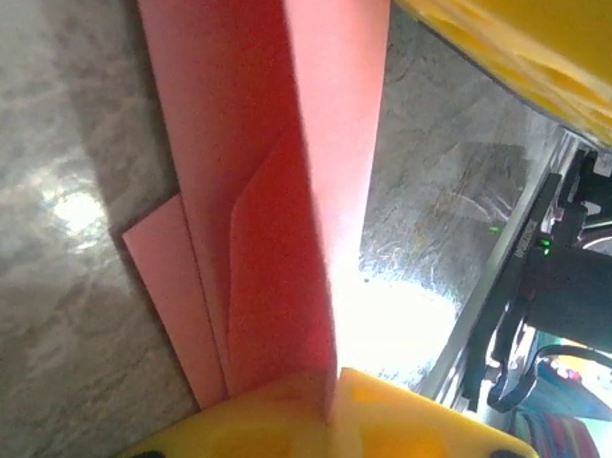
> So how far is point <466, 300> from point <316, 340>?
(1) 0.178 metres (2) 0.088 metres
(1) 0.178 metres
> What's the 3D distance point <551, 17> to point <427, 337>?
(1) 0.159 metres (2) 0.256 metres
(1) 0.159 metres
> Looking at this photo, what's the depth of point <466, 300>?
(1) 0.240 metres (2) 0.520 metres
(1) 0.240 metres
